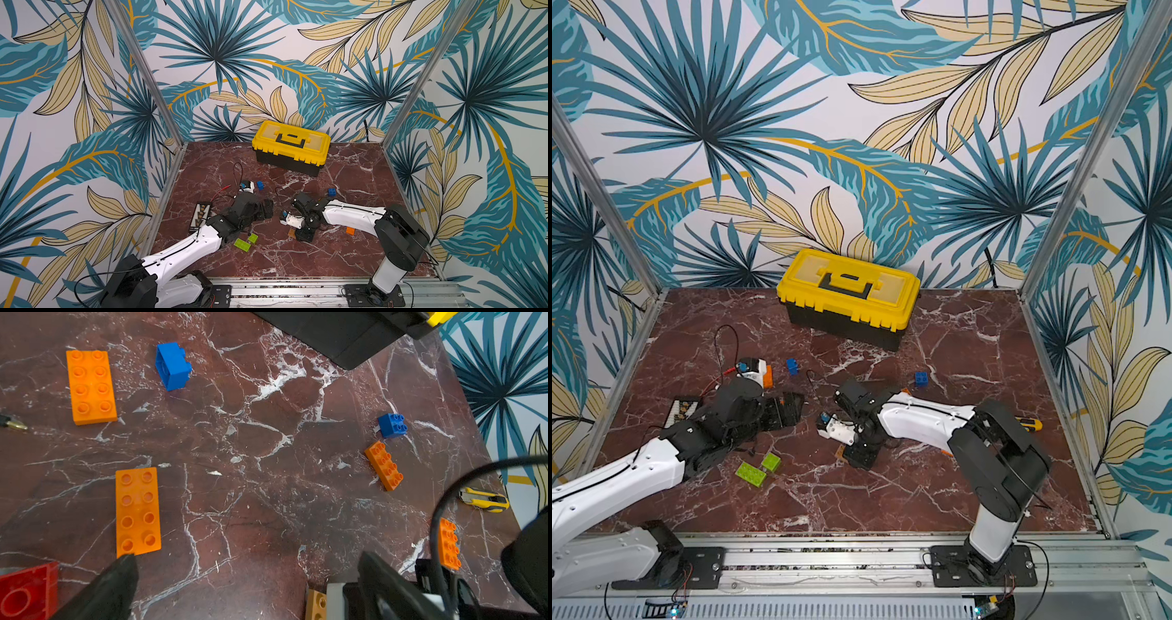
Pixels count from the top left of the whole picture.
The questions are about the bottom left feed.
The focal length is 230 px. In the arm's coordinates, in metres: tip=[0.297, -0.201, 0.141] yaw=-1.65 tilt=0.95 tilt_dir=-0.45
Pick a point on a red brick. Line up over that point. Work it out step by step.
Red brick: at (16, 598)
Spot straight below the gripper: (180, 548)
Gap right in the picture: about -0.100 m
Gap up in the picture: about -0.023 m
Picture right, in the arm's axes = (cos(yaw), sin(yaw)) = (cos(-1.65), sin(-1.65)) = (-0.079, -0.997)
Picture up, in the arm's axes = (-sin(yaw), cos(yaw)) = (0.997, -0.079)
Move = gap right * picture right + gap up * picture up = -0.100 * (-0.079, -0.997) + (-0.023) * (0.997, -0.079) = (-0.015, 0.102) m
New position = tip + move = (0.297, -0.201) + (-0.015, 0.102) = (0.282, -0.099) m
Length of the move = sqrt((-0.015)^2 + 0.102^2) = 0.103 m
Already lined up (within 0.02 m)? 0.103 >= 0.02, so no
